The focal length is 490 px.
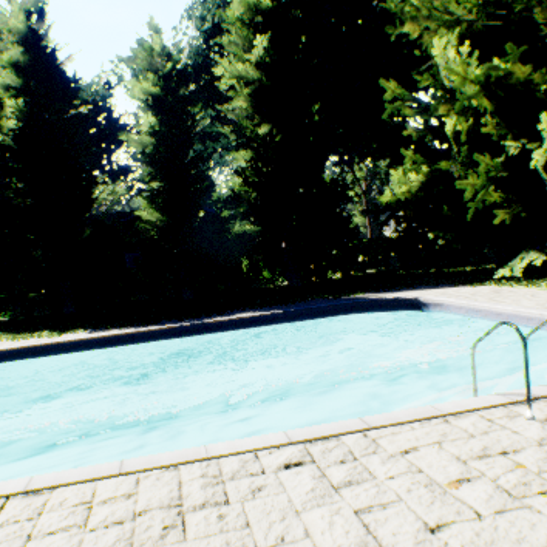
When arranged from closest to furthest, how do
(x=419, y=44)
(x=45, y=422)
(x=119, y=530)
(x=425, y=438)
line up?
1. (x=119, y=530)
2. (x=425, y=438)
3. (x=45, y=422)
4. (x=419, y=44)

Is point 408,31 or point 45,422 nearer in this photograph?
point 45,422

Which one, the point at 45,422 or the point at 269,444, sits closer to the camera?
the point at 269,444

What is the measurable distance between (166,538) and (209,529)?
31 cm

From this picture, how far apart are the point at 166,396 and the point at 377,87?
97.6 feet

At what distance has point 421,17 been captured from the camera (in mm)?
18633

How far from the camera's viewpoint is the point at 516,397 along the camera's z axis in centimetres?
548

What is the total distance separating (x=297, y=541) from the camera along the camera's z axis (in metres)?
3.23

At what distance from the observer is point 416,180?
18639 mm

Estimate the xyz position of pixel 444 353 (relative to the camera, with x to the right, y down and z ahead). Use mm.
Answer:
(4842, 2319, 14240)

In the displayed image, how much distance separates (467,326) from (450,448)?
30.6ft

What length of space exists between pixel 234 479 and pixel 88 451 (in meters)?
9.03

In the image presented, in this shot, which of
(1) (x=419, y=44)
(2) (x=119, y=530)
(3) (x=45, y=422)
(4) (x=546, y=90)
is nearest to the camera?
(2) (x=119, y=530)

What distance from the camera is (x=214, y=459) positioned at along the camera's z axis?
4.68 meters

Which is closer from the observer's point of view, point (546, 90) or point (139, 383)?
point (139, 383)

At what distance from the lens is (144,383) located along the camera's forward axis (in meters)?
14.3

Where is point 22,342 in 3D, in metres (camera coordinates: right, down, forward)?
(-7.61, 2.12, 14.56)

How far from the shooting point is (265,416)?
1240 cm

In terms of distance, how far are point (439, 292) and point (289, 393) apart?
5830mm

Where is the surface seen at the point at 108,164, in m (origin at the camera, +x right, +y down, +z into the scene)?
(-15.89, -10.31, 47.33)

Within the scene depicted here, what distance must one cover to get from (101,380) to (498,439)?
11920 mm

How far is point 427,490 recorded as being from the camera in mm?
3747

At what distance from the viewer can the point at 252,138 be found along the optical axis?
2234cm
